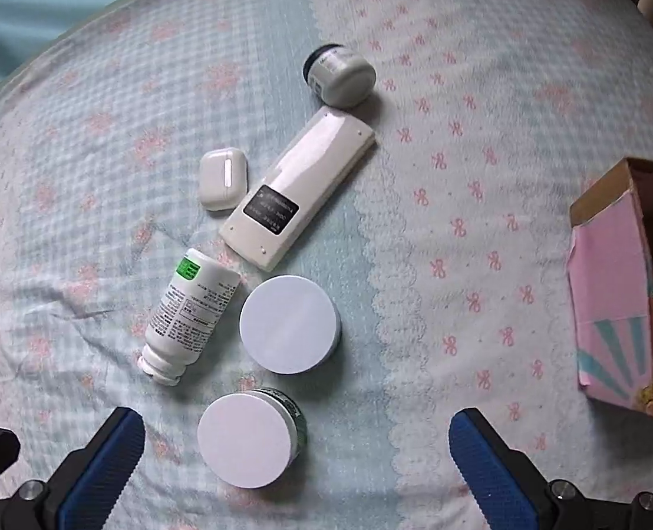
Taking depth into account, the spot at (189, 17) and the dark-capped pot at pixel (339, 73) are 268 millimetres apart.
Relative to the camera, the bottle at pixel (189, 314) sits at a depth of 256 millimetres.
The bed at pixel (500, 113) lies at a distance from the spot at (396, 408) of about 280 millimetres.
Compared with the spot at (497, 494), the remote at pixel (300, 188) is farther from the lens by 212 millimetres.
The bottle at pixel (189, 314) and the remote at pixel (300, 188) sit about 131 millimetres from each other.
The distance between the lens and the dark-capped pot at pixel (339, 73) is 273 millimetres.
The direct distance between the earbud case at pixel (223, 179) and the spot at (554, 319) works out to 305 millimetres.
